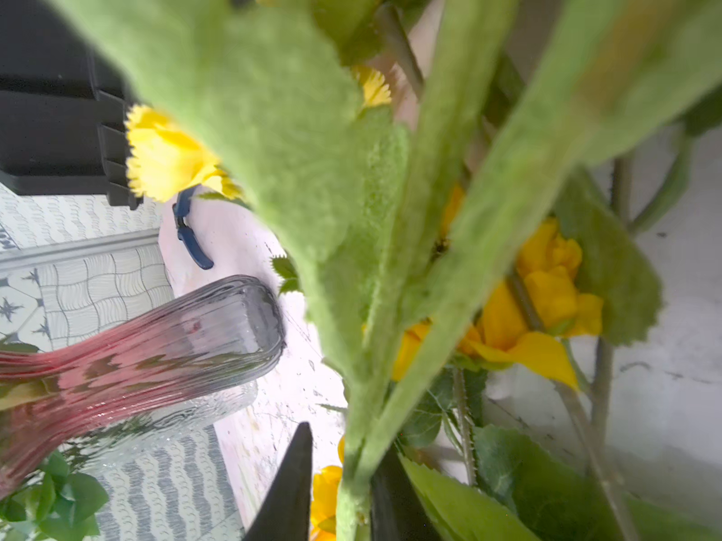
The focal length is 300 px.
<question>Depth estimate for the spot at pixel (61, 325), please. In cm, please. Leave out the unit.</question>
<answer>62.4</answer>
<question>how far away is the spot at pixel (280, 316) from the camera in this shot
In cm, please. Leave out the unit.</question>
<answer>30.0</answer>
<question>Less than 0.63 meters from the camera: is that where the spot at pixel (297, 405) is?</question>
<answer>yes</answer>
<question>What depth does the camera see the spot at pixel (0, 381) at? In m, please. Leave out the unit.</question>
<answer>0.180</answer>
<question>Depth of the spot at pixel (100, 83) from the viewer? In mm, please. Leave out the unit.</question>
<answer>145</answer>
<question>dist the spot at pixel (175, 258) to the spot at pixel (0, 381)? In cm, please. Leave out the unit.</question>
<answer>48.8</answer>
